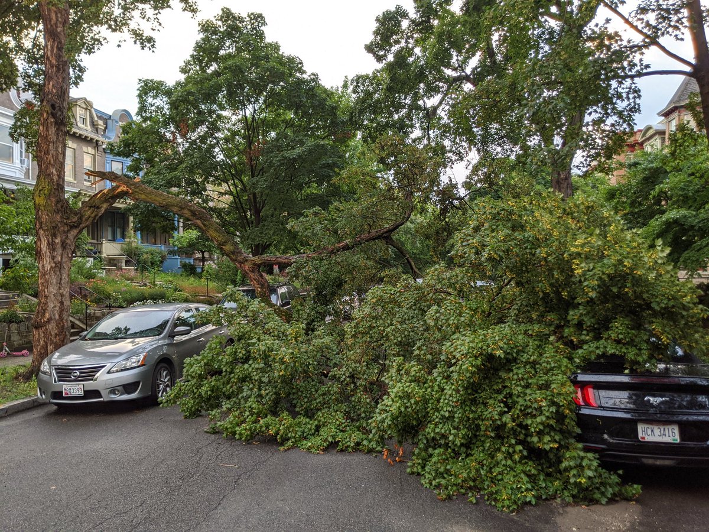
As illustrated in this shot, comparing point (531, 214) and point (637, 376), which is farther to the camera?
point (531, 214)

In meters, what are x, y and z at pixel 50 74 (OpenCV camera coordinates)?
(-6.16, -3.88, 9.05)

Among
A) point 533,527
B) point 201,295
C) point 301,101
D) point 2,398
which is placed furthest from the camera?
point 201,295

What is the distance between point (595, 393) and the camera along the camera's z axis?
3.99 meters

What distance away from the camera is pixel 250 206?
20.0 metres

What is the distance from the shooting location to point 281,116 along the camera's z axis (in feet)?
62.2

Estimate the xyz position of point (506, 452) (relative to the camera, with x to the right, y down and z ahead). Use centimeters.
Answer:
(138, 169, 405)

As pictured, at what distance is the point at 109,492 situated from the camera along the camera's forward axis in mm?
4141

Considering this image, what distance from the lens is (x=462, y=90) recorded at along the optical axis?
12.9 metres

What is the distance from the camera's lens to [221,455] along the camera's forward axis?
5020 millimetres

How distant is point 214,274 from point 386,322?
18.5 m

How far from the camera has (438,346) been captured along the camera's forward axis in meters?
5.01

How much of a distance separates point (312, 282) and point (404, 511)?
4795 mm

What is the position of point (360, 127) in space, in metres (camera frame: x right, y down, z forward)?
(0.24, -5.38, 17.41)

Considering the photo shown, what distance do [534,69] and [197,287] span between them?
19.0 m

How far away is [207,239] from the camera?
21344mm

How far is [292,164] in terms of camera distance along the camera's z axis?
15750mm

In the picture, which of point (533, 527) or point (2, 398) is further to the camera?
point (2, 398)

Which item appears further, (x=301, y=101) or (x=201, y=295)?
(x=201, y=295)

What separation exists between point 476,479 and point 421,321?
198cm

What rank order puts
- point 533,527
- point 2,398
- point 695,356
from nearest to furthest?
point 533,527 → point 695,356 → point 2,398

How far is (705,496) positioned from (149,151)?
19.1 m

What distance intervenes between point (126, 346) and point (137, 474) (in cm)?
318
